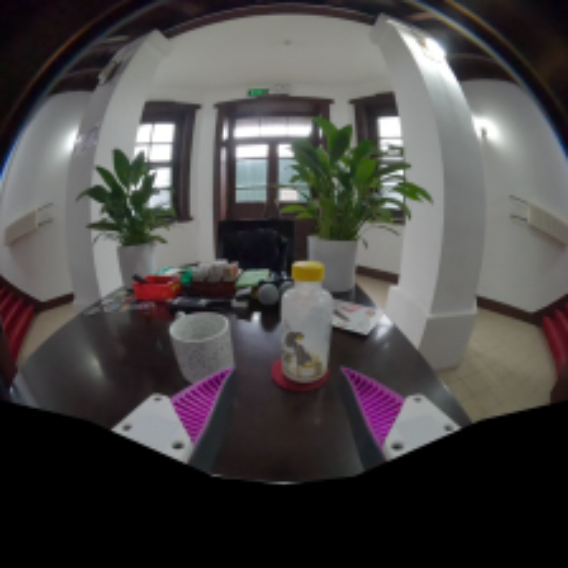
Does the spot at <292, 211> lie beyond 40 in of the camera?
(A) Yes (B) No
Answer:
(B) No
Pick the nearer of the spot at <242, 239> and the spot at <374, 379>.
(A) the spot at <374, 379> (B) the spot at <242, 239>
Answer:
(A) the spot at <374, 379>
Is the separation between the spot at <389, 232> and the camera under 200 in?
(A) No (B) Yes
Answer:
(B) Yes
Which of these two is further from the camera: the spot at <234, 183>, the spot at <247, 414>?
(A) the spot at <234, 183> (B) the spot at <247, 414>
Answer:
(A) the spot at <234, 183>
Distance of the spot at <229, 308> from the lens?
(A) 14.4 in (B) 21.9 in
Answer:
(B) 21.9 in
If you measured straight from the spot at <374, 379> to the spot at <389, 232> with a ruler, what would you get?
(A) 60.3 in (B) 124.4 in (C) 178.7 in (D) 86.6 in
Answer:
(B) 124.4 in
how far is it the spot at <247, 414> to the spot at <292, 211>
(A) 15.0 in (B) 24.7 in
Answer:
(B) 24.7 in
